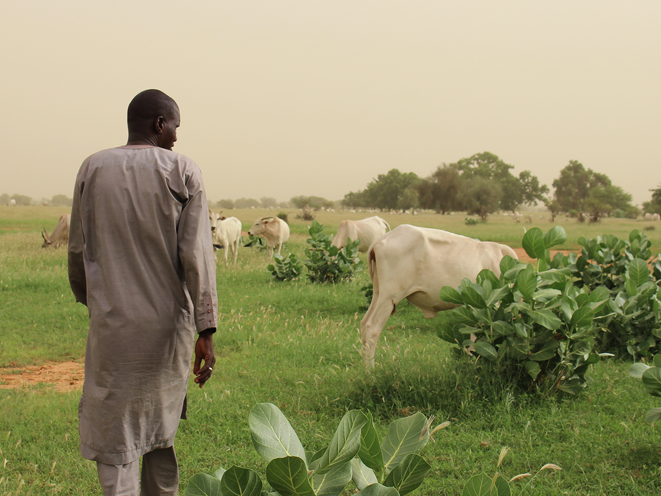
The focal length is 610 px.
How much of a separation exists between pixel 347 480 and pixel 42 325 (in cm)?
787

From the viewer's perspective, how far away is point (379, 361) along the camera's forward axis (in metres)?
6.01

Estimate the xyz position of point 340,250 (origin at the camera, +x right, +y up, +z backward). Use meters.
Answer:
(0.18, -0.05, -12.61)

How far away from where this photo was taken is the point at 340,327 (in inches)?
321

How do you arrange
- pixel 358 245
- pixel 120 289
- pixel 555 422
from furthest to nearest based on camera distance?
pixel 358 245
pixel 555 422
pixel 120 289

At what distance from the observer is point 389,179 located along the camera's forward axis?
236ft

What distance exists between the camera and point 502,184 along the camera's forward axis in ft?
228

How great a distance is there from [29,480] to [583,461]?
3.56 meters

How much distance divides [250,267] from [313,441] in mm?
10329

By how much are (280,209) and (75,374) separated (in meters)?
56.6

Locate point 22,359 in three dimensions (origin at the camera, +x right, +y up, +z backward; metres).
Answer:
(-3.51, -1.27, -6.57)

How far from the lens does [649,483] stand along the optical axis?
3.73m

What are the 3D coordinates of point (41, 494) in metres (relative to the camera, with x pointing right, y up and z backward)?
(-1.71, -1.47, -3.40)

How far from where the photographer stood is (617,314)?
6.45m

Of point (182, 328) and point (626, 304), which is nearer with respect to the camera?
point (182, 328)

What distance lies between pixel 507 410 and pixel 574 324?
32.8 inches

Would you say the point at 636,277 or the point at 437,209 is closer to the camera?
the point at 636,277

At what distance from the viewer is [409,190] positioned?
62937 mm

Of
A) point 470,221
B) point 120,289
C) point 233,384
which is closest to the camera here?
point 120,289

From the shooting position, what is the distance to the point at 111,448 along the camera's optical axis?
2.54 m

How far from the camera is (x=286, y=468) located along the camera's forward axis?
125 centimetres

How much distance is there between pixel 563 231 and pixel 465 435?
6.04 ft

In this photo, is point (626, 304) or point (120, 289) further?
point (626, 304)
